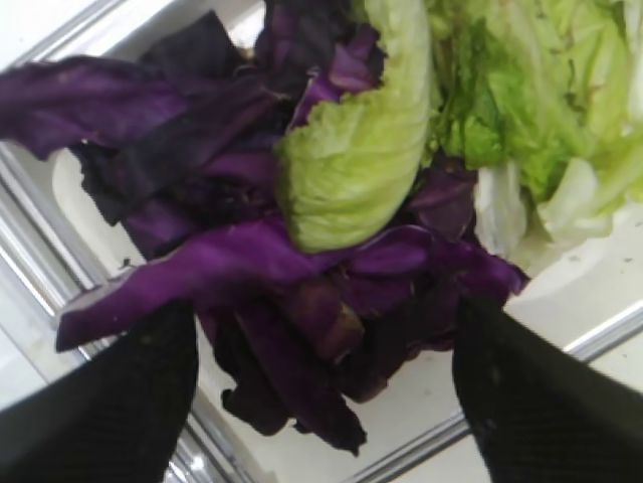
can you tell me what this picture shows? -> a close-up from above of purple cabbage pieces and green lettuce-like leaves in a white tray, with dark blurry gripper fingers at the bottom.
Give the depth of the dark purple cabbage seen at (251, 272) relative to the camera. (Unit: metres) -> 0.125
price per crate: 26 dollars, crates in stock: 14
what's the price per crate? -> the price per crate is 26 dollars.
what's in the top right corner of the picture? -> it's a bunch of pale green leaves that look like lettuce.
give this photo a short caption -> chopped leafy veg in a white tray
